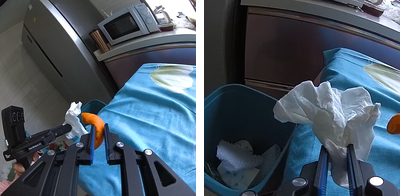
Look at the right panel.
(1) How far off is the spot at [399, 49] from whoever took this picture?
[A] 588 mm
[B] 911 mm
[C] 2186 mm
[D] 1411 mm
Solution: A
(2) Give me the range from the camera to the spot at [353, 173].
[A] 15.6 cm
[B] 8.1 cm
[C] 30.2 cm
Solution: B
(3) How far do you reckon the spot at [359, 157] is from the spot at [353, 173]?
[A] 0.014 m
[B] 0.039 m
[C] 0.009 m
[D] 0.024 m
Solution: B
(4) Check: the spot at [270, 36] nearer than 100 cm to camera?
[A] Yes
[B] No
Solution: A
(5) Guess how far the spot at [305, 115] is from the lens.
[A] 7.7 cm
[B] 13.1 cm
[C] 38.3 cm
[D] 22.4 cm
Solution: B
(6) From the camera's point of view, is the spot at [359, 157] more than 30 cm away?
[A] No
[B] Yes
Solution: A
